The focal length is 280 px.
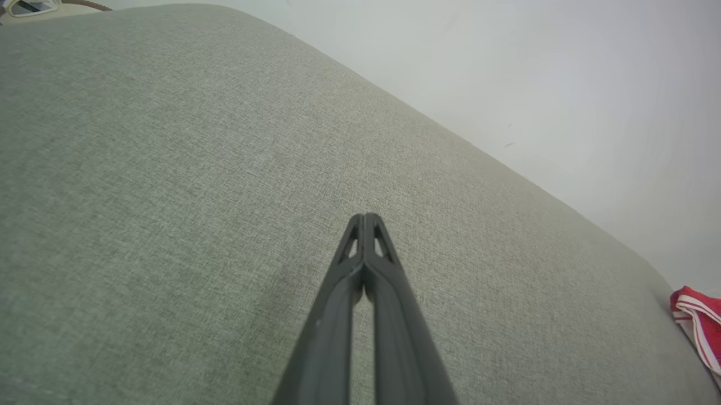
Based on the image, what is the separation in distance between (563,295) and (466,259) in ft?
0.400

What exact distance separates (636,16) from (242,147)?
664 millimetres

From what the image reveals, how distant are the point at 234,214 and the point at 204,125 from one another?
7.4cm

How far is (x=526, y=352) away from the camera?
19.0cm

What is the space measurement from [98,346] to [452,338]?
179mm

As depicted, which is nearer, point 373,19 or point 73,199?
point 73,199

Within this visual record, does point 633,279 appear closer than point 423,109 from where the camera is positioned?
Yes

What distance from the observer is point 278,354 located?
0.436 feet

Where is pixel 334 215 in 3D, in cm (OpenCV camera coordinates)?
(-1.7, -0.1, 18.6)

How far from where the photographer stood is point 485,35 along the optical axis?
47.5 cm

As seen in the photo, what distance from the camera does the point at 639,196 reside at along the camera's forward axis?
2.009 feet

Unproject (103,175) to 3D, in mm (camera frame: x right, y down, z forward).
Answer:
(-132, -22, 135)

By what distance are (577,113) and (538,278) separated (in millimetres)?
480

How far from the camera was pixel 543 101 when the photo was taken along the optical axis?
52.8cm

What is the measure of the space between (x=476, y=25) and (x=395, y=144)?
14.65 inches

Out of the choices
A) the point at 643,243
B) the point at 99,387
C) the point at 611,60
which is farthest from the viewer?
the point at 643,243

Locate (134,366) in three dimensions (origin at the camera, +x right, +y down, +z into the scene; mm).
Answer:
(-94, 63, 109)

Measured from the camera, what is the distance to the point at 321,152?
0.707ft

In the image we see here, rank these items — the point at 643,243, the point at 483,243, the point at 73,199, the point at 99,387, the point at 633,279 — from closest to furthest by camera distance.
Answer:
the point at 99,387
the point at 73,199
the point at 483,243
the point at 633,279
the point at 643,243

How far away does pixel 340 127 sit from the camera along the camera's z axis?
0.250 m

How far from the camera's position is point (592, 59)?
468 mm

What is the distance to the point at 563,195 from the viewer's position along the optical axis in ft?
2.113

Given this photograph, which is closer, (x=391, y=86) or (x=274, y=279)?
(x=274, y=279)
